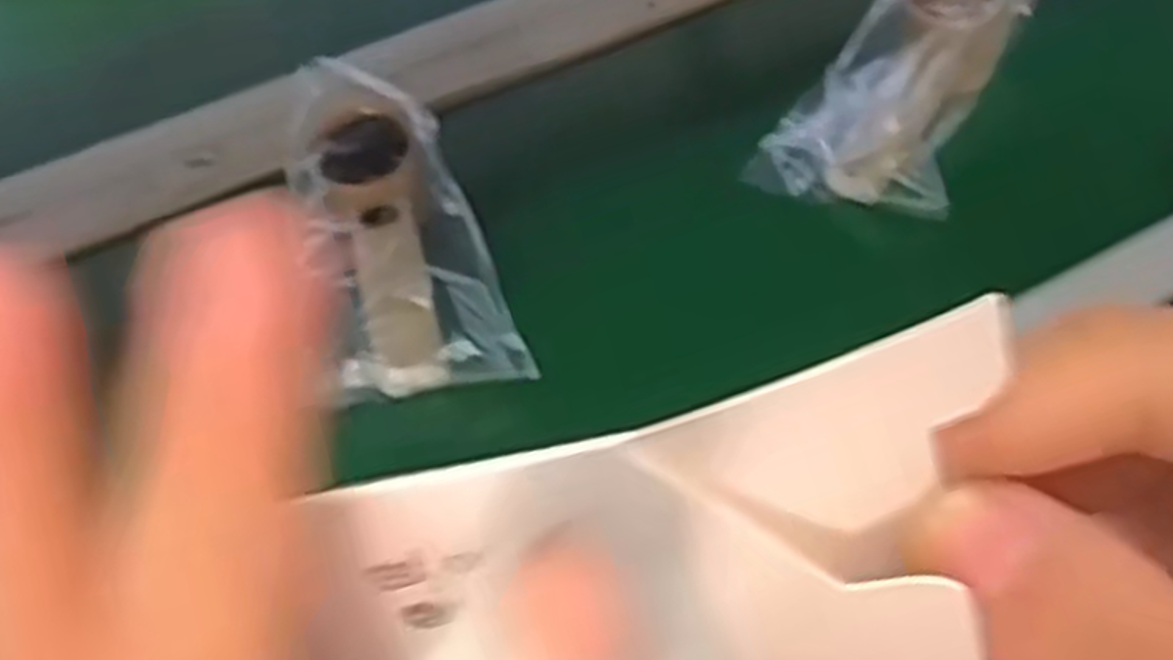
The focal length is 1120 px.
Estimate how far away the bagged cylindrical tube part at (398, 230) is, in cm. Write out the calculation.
Opposite edges: (338, 58), (418, 395)
True size: about 17.5 cm
Size in pixels = sqrt((418 - 338)^2 + (395 - 58)^2) = 346 px
Depth = focal length * true size / size in pixels = 1120 * 17.5 / 346 = 56.6 cm
